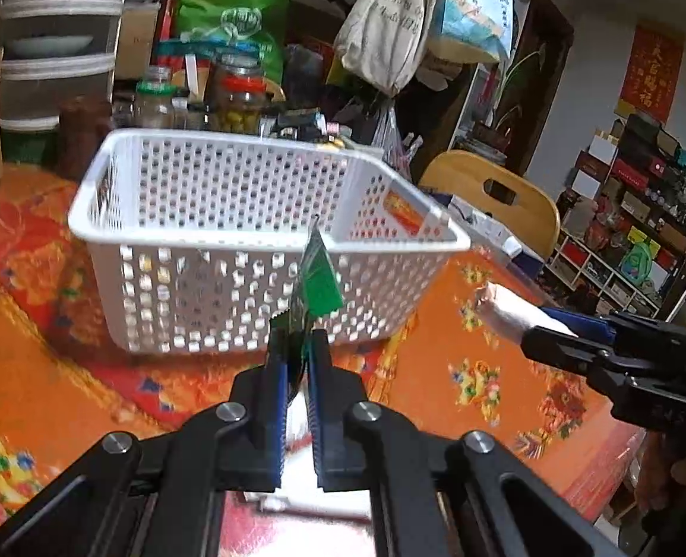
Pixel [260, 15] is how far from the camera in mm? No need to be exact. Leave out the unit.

892

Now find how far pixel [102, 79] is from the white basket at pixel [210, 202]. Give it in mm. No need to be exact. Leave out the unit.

350

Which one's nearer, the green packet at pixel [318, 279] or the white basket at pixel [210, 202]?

green packet

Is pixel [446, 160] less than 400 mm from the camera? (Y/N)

N

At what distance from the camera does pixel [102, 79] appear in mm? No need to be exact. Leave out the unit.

443

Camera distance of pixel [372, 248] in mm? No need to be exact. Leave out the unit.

244

